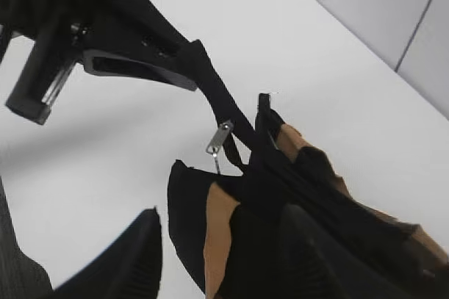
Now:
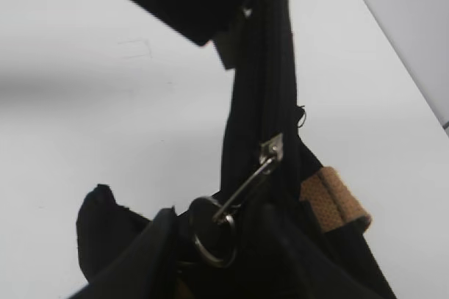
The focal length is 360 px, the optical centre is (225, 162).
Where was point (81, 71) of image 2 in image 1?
[114, 117]
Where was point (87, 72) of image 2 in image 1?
[117, 117]
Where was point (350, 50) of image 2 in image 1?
[308, 40]
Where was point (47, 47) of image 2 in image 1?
[82, 107]
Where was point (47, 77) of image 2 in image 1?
[91, 129]
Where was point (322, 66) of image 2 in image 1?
[290, 59]
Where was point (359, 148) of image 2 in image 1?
[333, 112]
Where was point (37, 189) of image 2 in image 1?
[113, 208]
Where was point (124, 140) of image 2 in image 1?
[161, 157]
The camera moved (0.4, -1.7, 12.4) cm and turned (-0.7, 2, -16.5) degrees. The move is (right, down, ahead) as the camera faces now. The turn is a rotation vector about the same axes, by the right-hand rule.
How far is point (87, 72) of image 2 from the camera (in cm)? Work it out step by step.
Match in image 1: (117, 117)
Lens distortion: small
With the camera's turn undone = (117, 117) rotated by (0.7, -2, 16.5) degrees = (121, 81)
Shift in x = 121 − 87 = 34 px
Pixels from centre = 121 − 225 = -104 px
Depth = (focal length × move right − pixels from centre × move ahead) ÷ shift = (360 × 0.4 − (-104) × 12.4) ÷ 34 = (144 − (-1289.6)) ÷ 34 = 1433.6 ÷ 34 = 42.2 cm
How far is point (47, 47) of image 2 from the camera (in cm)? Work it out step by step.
Match in image 1: (82, 107)
Lens distortion: small
With the camera's turn undone = (82, 107) rotated by (0.7, -2, 16.5) degrees = (90, 61)
Shift in x = 90 − 47 = 43 px
Pixels from centre = 90 − 225 = -135 px
Depth = (focal length × move right − pixels from centre × move ahead) ÷ shift = (360 × 0.4 − (-135) × 12.4) ÷ 43 = (144 − (-1674)) ÷ 43 = 1818 ÷ 43 = 42.3 cm
